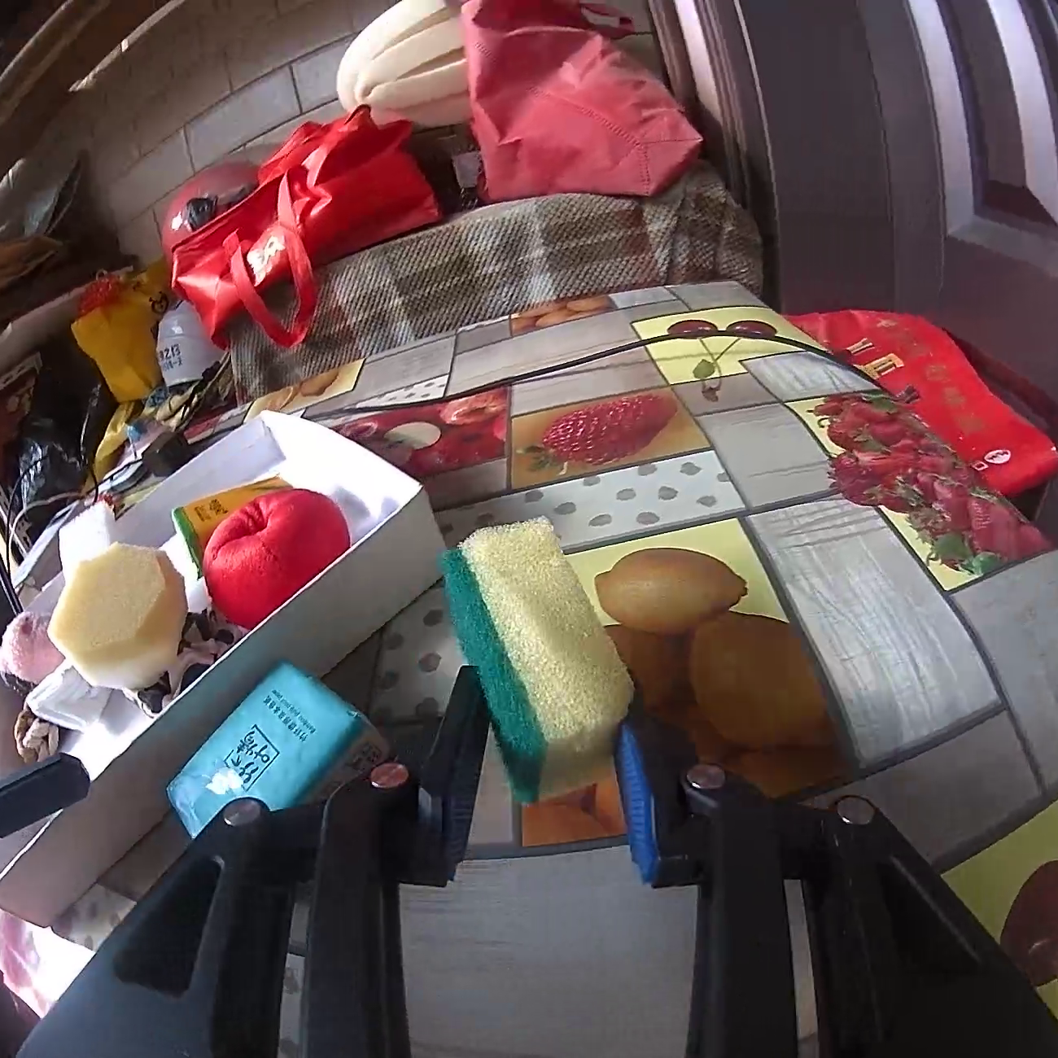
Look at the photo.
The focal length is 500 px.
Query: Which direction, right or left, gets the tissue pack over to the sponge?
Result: right
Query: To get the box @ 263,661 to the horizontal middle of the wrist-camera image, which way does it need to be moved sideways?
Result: right
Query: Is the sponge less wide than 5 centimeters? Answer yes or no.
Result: yes
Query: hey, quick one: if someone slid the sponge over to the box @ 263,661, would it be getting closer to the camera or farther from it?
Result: farther
